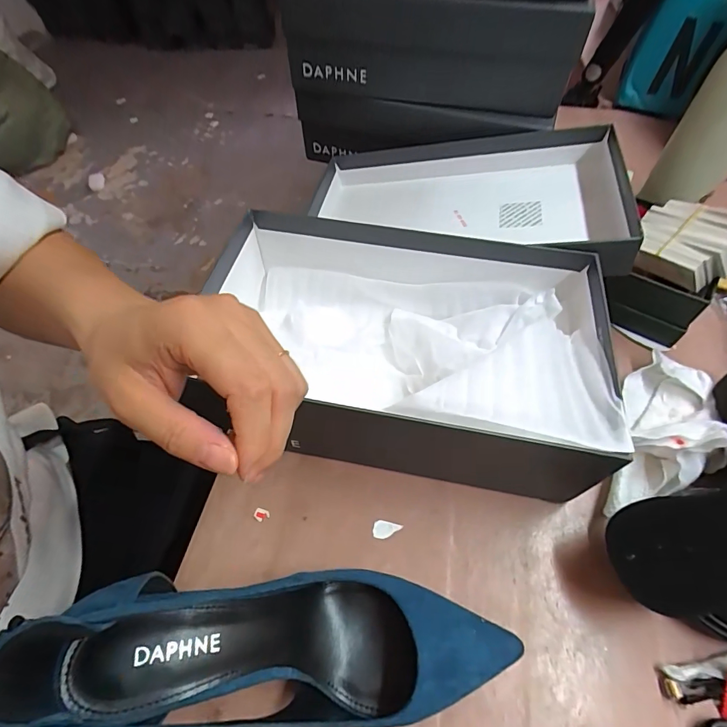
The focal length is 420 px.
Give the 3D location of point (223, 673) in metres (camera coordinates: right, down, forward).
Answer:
(-0.071, 0.156, 0.211)

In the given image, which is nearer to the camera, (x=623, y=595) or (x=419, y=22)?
(x=623, y=595)

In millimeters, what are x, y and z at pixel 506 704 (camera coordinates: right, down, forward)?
(86, 205, 251)

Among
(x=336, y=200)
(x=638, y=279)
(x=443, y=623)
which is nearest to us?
(x=443, y=623)

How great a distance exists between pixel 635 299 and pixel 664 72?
470 millimetres

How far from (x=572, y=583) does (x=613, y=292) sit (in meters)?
0.242

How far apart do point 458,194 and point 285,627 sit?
48.3 centimetres

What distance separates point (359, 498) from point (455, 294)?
0.203 m

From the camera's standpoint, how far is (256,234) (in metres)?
0.385

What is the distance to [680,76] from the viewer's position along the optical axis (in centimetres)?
59.5

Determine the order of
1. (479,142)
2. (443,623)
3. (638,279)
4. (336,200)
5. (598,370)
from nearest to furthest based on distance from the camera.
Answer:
(443,623)
(598,370)
(638,279)
(479,142)
(336,200)

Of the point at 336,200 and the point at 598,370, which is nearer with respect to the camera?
the point at 598,370

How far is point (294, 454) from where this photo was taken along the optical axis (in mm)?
336

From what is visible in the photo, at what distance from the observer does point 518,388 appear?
266mm

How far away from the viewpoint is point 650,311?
374mm

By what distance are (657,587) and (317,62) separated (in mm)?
551

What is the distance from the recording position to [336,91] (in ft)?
1.615

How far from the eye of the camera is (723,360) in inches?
15.69

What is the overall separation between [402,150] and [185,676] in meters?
0.502

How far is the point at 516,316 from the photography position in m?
0.364

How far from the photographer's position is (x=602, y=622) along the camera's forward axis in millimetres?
276

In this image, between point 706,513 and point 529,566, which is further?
point 529,566

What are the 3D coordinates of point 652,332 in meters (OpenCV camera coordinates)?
(0.268, -0.029, 0.389)
